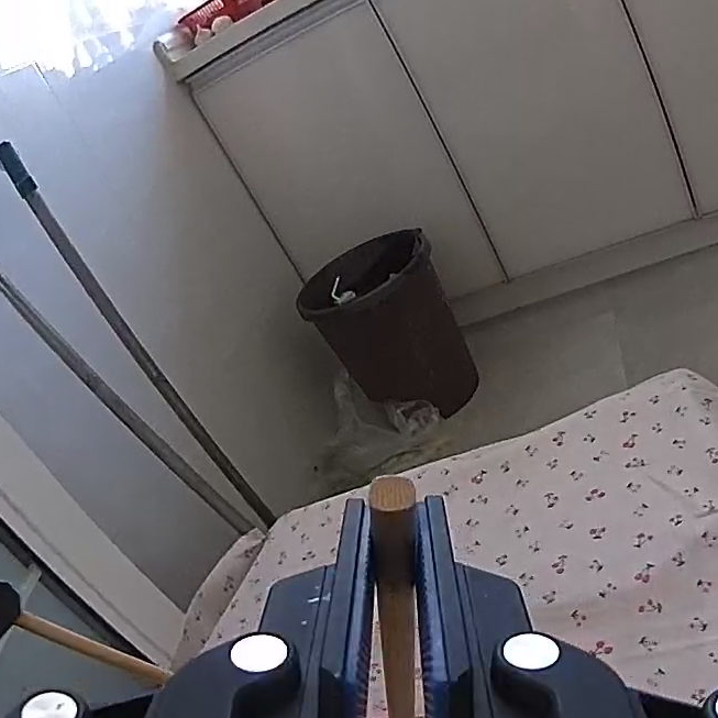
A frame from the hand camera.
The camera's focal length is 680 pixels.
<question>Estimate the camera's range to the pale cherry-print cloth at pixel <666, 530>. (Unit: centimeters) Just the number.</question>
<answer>49</answer>
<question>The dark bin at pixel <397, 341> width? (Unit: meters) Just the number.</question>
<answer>0.22</answer>
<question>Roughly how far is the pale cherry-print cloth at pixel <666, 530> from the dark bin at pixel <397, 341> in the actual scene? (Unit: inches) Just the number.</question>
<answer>27</answer>
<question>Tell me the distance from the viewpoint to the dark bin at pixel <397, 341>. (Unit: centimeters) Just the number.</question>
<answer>113</answer>
